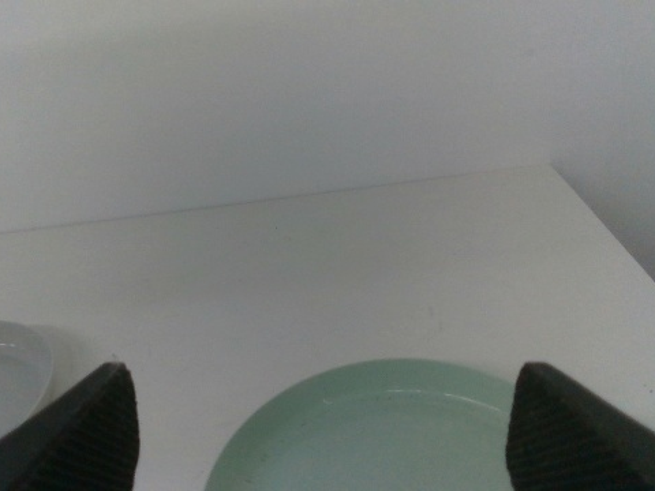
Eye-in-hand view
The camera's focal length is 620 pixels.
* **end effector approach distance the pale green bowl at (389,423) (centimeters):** 18.6
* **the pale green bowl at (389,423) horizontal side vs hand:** right
